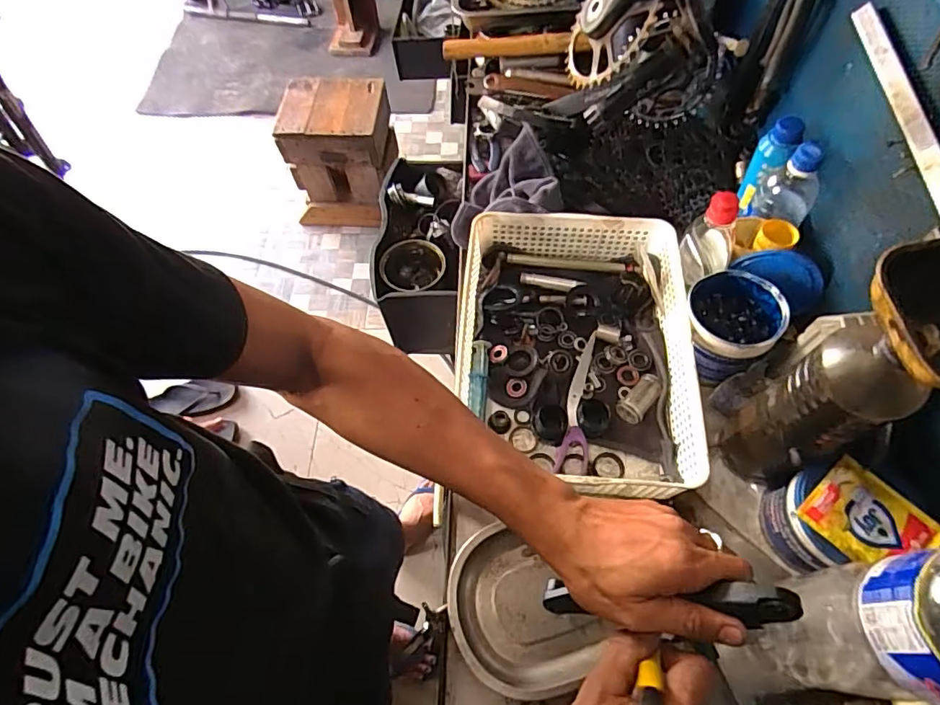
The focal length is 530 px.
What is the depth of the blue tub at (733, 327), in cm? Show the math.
Endpoints: (721, 271), (720, 383)
True span ≈ 12.7 cm
Span in the image = √((721 - 720)² + (383 - 271)²) = 112 px
Depth = focal length × true span / span in the image = 530 × 12.7 / 112 = 60.1 cm
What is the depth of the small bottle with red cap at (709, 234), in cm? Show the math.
Endpoints: (730, 191), (688, 289)
True span ≈ 12.4 cm
Span in the image = √((730 - 688)² + (289 - 191)²) = 107 px
Depth = focal length × true span / span in the image = 530 × 12.4 / 107 = 61.4 cm
